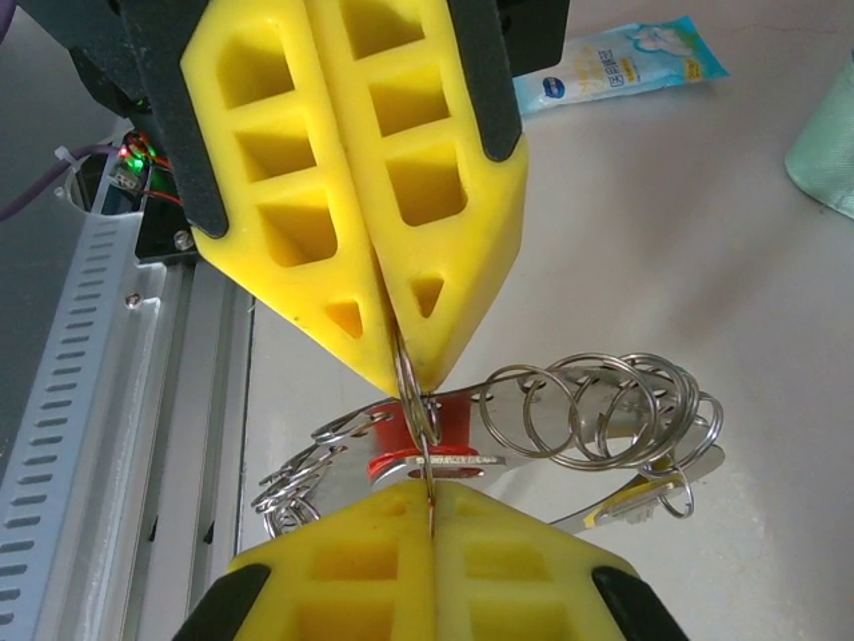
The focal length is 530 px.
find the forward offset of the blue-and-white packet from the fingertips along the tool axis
The blue-and-white packet is 0.385 m ahead.

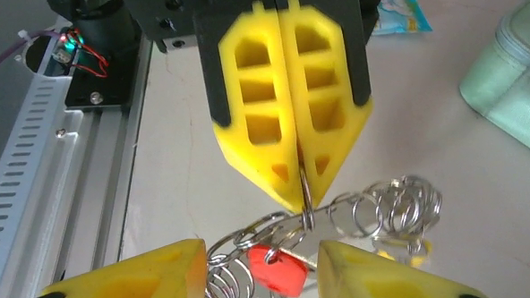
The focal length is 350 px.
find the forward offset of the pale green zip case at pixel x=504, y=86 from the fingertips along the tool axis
The pale green zip case is 0.265 m ahead.

